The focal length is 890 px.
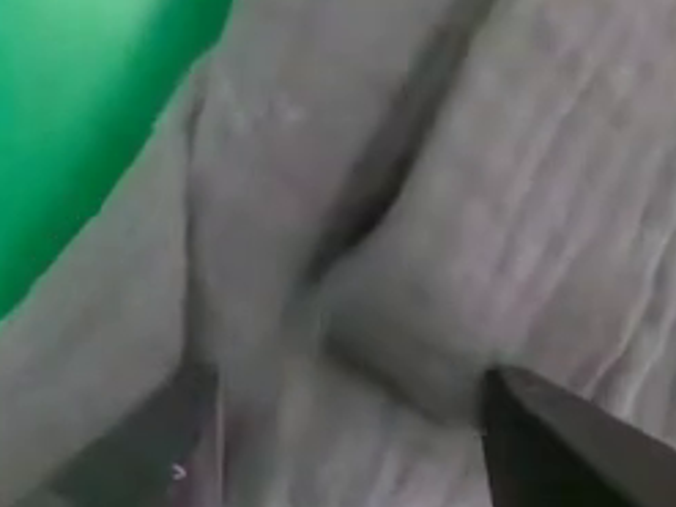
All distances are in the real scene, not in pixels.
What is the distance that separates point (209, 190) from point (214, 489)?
0.115ft

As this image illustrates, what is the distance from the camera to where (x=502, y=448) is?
10.7cm

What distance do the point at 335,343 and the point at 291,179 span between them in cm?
2.2

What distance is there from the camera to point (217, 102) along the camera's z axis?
10.4 centimetres

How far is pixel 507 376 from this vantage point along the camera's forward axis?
104mm

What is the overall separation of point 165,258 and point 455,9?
45 millimetres

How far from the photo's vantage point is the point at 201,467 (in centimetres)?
8.3

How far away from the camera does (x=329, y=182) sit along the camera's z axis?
0.354 feet

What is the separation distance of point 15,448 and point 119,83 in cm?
4.9

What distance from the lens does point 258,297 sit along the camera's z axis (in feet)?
0.361

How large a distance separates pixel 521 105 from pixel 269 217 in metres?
0.033

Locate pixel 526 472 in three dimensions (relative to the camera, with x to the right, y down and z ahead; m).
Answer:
(0.021, 0.024, 0.100)

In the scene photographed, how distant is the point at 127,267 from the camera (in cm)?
10.5

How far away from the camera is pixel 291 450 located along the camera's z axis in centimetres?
11.2

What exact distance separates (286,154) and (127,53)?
0.027 meters

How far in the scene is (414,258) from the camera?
0.108 meters

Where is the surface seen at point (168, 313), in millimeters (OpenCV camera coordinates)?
(-21, 7, 106)

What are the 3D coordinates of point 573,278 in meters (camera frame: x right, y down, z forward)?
(0.029, 0.003, 0.113)
